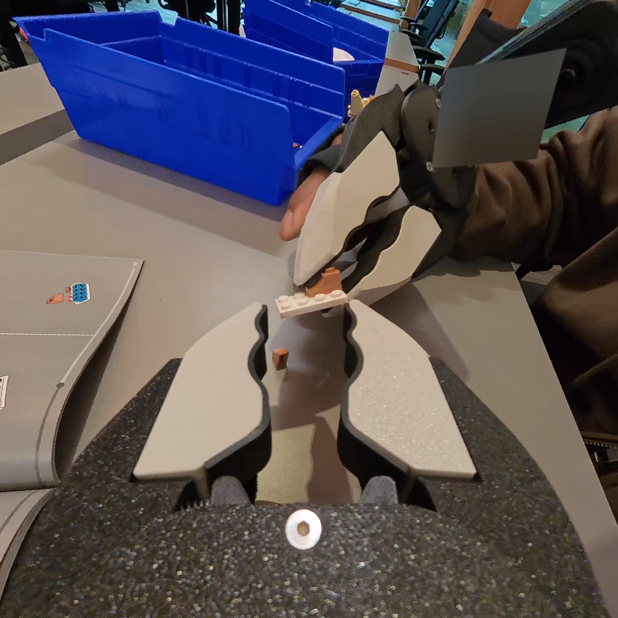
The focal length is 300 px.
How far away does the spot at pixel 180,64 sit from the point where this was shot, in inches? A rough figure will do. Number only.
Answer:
18
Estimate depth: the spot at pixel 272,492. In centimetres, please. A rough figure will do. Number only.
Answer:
16
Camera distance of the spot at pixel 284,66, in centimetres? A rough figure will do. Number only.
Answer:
43
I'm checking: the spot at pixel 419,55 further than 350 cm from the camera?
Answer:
nope
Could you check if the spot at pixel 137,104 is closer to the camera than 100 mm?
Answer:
nope
